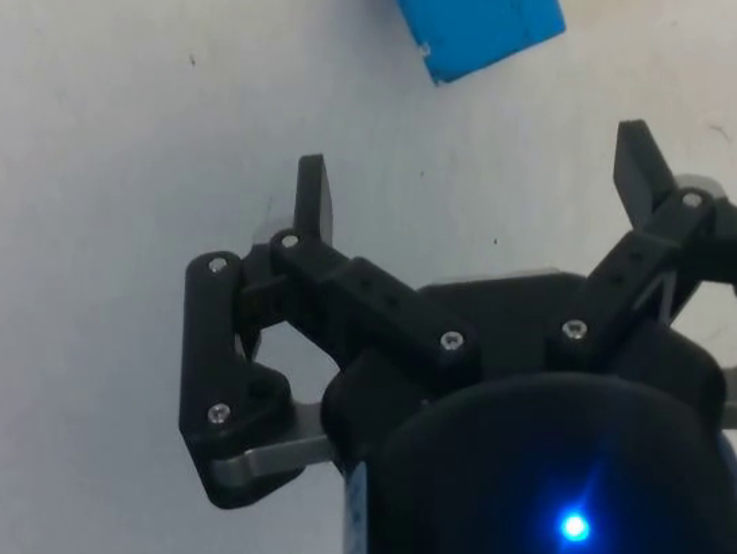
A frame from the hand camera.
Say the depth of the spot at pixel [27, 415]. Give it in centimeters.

I'd estimate 52.0 centimetres.

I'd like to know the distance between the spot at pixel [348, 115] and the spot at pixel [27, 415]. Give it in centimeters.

About 28.7 centimetres apart.

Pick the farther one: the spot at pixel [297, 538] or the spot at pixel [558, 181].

The spot at pixel [297, 538] is farther.

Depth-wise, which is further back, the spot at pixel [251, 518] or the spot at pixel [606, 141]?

The spot at pixel [251, 518], I'd say.

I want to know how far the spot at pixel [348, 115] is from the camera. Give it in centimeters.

Around 40.5 centimetres.

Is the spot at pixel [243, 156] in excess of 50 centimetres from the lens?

no

